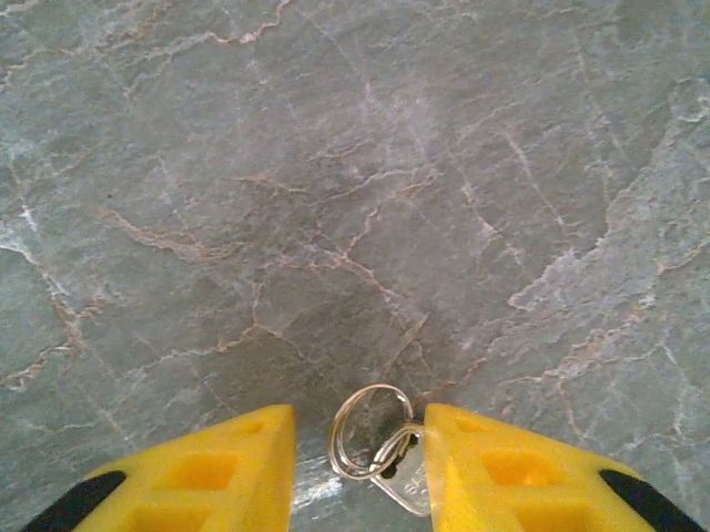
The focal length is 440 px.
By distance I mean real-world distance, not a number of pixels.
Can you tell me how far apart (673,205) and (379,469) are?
97 mm

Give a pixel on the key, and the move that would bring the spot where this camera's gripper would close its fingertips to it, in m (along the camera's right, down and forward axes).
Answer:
(405, 482), offset (0.011, 0.020, 0.014)

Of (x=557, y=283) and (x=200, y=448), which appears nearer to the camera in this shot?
(x=200, y=448)

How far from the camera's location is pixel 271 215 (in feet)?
0.32

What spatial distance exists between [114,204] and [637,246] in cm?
12.2

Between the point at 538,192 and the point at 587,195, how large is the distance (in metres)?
0.01

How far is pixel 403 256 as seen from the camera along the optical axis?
100 mm

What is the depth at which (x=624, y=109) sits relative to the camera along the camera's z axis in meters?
0.10

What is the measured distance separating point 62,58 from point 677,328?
0.511ft

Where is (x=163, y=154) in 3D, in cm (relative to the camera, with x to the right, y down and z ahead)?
(-4.2, -2.3, 9.3)

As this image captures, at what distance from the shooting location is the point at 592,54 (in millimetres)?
100

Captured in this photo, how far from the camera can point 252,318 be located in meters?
0.10

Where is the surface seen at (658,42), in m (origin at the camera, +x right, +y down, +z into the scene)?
(0.070, -0.052, 0.101)

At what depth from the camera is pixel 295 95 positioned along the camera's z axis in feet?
0.31

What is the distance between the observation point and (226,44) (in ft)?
0.30

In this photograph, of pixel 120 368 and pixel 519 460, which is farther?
pixel 120 368

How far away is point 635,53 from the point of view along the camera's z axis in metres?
0.10
